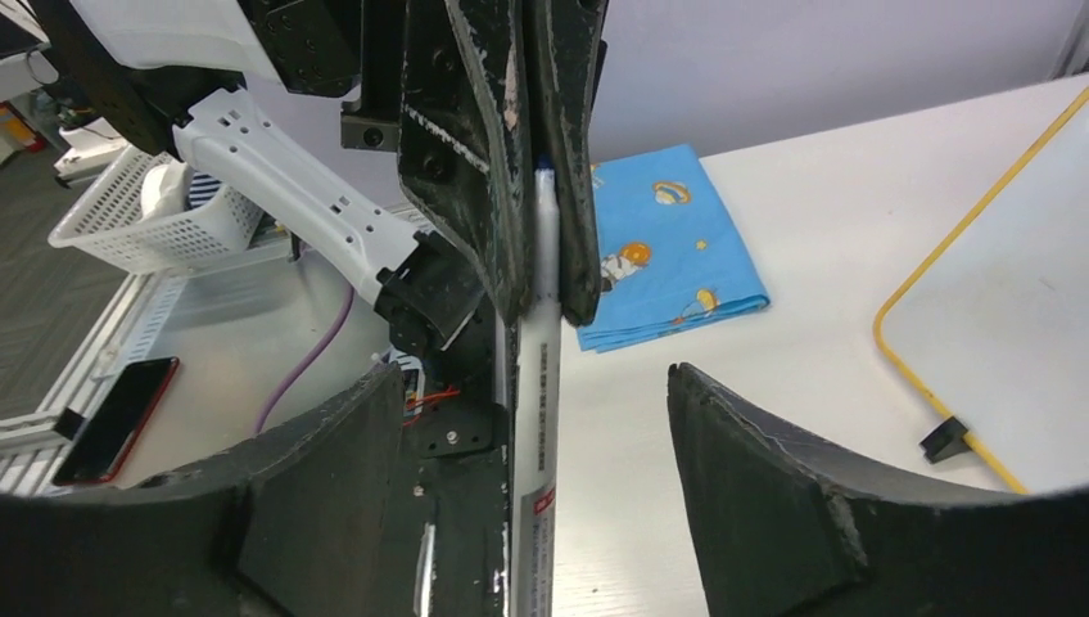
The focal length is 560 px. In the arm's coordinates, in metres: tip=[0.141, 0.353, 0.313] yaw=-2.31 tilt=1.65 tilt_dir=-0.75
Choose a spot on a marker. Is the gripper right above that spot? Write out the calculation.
Marker: at (536, 386)
Spot straight below the gripper: (535, 372)
Offset right in the picture ~ 0.003 m
Offset up in the picture ~ -0.017 m
Picture right, in the arm's axes = (cos(yaw), sin(yaw)) = (cos(-2.31), sin(-2.31)) = (-0.674, -0.739)
Picture up, in the arm's axes = (-sin(yaw), cos(yaw)) = (0.739, -0.674)
Move = offset right * picture right + offset up * picture up = 0.003 * (-0.674, -0.739) + (-0.017) * (0.739, -0.674) = (-0.015, 0.009) m
Goal = tip + move = (0.141, 0.353) + (-0.015, 0.009) = (0.126, 0.362) m
Length of the move = sqrt((-0.015)**2 + 0.009**2) = 0.017 m
Lined up (within 0.02 m)? 0.017 < 0.02, so yes
